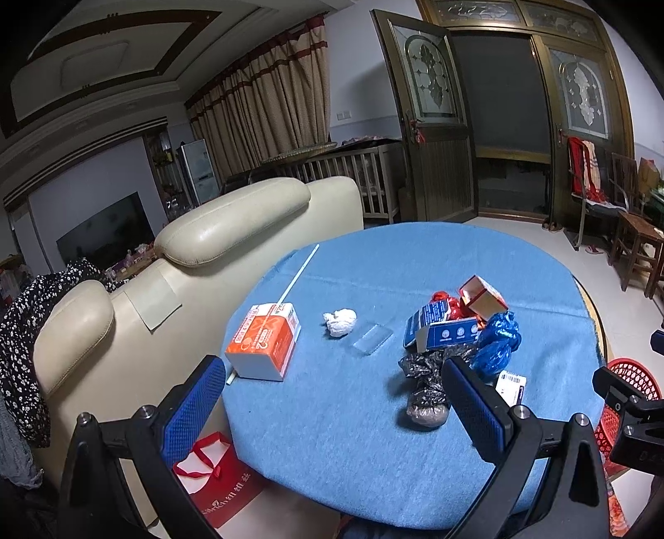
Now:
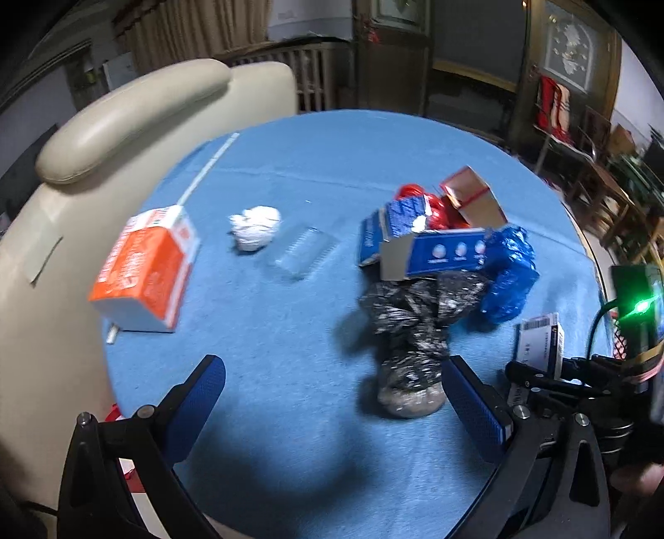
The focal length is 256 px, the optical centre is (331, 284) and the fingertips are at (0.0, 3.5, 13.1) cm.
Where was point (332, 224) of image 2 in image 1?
[389, 321]
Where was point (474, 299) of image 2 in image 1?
[465, 359]
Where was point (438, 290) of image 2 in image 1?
[443, 355]
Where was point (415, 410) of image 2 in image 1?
[427, 419]
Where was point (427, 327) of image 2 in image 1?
[435, 375]
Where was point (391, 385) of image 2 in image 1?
[413, 404]
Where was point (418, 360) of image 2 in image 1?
[430, 391]
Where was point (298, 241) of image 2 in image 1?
[367, 332]
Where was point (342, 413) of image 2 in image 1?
[386, 427]
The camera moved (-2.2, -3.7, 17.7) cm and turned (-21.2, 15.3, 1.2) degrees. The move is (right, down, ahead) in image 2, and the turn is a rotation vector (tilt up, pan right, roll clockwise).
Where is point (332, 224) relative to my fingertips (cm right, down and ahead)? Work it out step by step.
In image 1: (389, 321)
Lens distortion: too large to triangulate
Depth by eye: about 32.6 cm
Right of the camera = (x - centre x) * depth / focal length = (332 - 331) * 32.6 / 256 = 0.1 cm
Down from the camera = (y - centre y) * depth / focal length = (224 - 284) * 32.6 / 256 = -7.6 cm
From the fingertips = (right, down, depth) - fingertips = (0.1, -7.6, 32.6) - (0.0, 3.5, 13.1) = (0.1, -11.1, 19.5) cm
Is that point where the fingertips would close? no
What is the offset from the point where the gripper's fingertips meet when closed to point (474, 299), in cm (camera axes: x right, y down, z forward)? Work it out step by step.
In image 1: (465, 359)
Lens distortion: too large to triangulate
Depth by eye: about 19.6 cm
Right of the camera: about 12.3 cm
Down from the camera: about 1.3 cm
From the fingertips = (right, down, depth) - fingertips = (12.3, 1.3, 19.6) - (0.0, 3.5, 13.1) = (12.3, -2.2, 6.5) cm
Is that point where the fingertips would close? no
